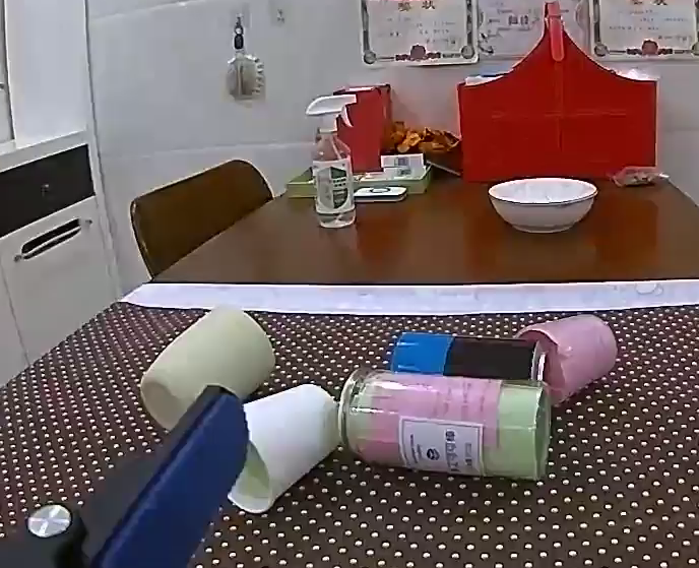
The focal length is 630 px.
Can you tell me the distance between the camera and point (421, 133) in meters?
1.360

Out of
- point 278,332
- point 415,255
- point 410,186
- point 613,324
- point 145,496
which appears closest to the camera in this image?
point 145,496

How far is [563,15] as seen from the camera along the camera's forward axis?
128.0 centimetres

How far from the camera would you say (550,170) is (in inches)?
48.91

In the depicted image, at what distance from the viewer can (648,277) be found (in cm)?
69.5

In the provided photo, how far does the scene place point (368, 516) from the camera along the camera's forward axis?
1.318ft

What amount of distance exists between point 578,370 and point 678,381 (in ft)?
0.325

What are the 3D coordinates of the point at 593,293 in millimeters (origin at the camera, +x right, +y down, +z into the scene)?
(278, 13, 680)

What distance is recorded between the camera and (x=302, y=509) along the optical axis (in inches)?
16.42

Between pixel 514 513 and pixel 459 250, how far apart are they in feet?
1.743

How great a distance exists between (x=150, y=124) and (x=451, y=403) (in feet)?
4.761

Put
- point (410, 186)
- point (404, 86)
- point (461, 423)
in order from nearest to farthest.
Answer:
point (461, 423) → point (410, 186) → point (404, 86)

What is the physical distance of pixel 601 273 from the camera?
2.390 feet

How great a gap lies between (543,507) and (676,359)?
236mm

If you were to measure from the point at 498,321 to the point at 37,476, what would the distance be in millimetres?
481

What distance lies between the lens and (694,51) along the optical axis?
48.46 inches

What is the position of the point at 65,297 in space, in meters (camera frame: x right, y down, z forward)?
(-0.765, 0.051, 1.552)

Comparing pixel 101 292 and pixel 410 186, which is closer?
pixel 410 186

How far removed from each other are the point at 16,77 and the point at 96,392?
4.957 feet

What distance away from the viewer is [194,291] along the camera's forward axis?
2.703 ft

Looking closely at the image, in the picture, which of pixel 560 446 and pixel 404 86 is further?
pixel 404 86

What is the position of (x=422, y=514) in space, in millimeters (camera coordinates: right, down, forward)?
(42, 154, 398)

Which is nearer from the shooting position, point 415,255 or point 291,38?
point 415,255
